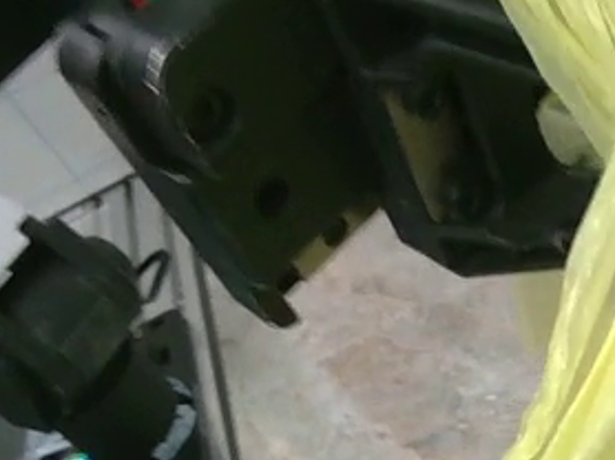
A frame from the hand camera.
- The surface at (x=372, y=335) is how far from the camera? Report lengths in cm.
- 50.3 centimeters, roughly.
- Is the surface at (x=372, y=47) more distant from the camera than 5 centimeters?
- Yes
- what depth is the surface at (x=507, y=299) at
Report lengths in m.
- Approximately 0.477 meters.
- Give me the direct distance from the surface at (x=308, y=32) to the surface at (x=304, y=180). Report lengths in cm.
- It comes to 2.3 centimeters.
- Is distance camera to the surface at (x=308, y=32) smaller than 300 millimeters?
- Yes
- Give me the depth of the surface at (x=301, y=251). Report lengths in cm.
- Roughly 14.1 centimeters.
